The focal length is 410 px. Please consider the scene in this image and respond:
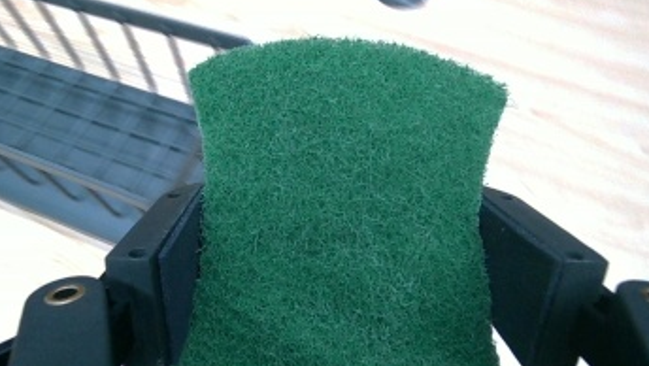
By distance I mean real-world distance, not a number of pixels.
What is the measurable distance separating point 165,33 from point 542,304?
19.9 centimetres

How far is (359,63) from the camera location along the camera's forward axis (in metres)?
0.089

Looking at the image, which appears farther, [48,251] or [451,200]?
[48,251]

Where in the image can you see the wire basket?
(42, 112)

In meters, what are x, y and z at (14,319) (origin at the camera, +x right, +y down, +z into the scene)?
(-0.178, 0.078, 0.221)

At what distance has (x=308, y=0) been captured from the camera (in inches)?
14.13

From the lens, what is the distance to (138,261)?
6.4cm

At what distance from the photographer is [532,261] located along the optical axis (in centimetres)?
7.4

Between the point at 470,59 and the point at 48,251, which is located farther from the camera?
the point at 470,59

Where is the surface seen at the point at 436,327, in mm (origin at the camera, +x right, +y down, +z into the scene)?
(21, 27, 78)

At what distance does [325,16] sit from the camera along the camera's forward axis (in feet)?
1.149

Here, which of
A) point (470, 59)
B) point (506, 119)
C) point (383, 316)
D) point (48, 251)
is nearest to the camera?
point (383, 316)

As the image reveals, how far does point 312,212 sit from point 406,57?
40mm

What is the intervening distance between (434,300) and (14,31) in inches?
16.03

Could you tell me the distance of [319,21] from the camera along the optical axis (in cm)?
34.7

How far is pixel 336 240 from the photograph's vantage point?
0.263 ft

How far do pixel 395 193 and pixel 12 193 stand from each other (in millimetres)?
263

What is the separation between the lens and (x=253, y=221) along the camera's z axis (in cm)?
8.1
